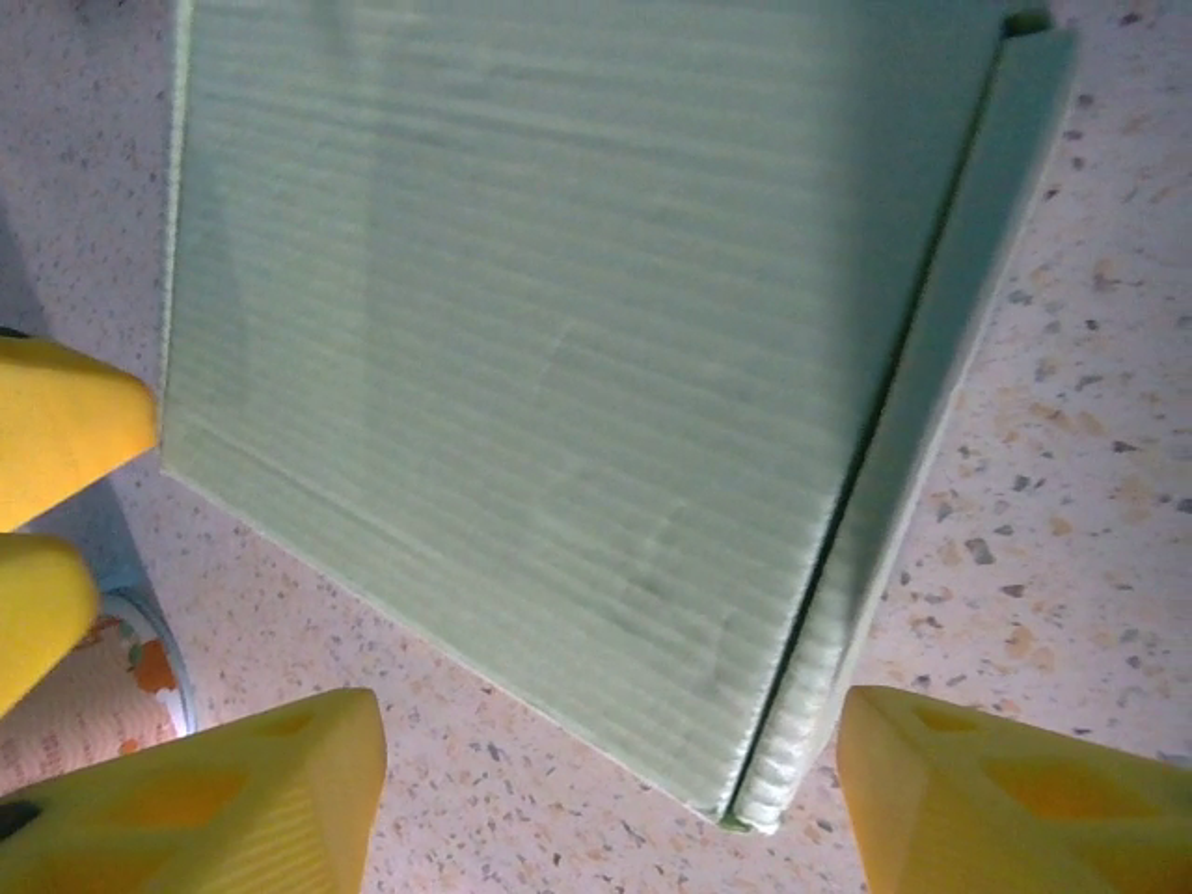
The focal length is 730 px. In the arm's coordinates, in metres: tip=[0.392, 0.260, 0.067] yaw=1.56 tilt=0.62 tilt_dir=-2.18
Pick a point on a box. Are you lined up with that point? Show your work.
Box: pixel (542, 336)
Spot straight below the gripper: (649, 692)
Gap right in the image: about -0.016 m
Gap up in the image: about 0.050 m
Image right, in the arm's axes = (cos(yaw), sin(yaw)) = (cos(1.56), sin(1.56)) = (0.011, 1.000)
Image up, in the arm's axes = (-sin(yaw), cos(yaw)) = (-1.000, 0.011)
Move = gap right * image right + gap up * image up = -0.016 * (0.011, 1.000) + 0.050 * (-1.000, 0.011) = (-0.050, -0.015) m
Target = tip + move = (0.392, 0.260) + (-0.050, -0.015) = (0.342, 0.245) m
Distance to move = sqrt((-0.050)^2 + (-0.015)^2) = 0.052 m
Lined up (within 0.02 m)? 0.052 >= 0.02, so no
